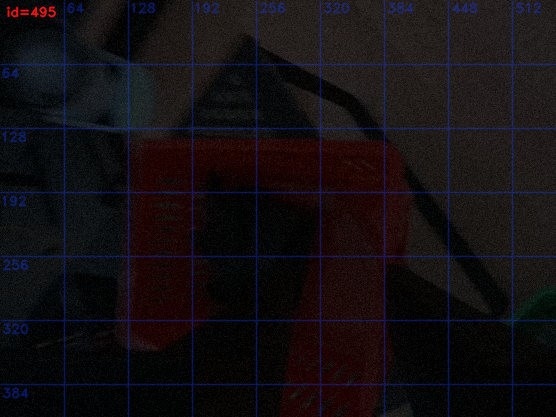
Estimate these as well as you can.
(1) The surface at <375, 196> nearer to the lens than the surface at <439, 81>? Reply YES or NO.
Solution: YES
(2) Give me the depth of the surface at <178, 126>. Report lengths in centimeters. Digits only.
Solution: 26.6
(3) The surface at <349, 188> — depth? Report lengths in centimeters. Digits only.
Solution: 17.8
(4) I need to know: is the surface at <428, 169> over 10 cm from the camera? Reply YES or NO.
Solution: YES
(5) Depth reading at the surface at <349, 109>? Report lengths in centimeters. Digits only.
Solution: 35.9
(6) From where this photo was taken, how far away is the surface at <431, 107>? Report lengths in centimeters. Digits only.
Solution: 31.5
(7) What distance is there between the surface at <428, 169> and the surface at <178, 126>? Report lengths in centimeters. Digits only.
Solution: 20.5
